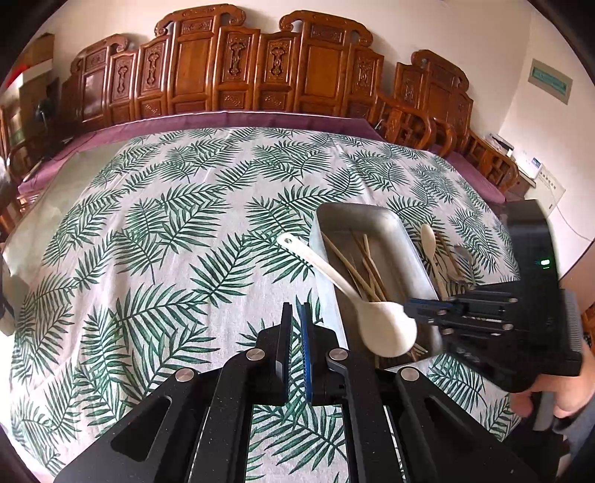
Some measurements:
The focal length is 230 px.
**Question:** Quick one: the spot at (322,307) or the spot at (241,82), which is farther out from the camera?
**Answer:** Ranking the spot at (241,82) and the spot at (322,307) by depth, the farther comes out as the spot at (241,82).

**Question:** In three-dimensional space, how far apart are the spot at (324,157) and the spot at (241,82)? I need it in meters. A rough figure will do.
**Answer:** The spot at (241,82) lies at a distance from the spot at (324,157) of about 0.87 m.

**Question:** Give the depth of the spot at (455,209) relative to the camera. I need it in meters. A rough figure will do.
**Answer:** The z-distance from the camera to the spot at (455,209) is 0.46 m.

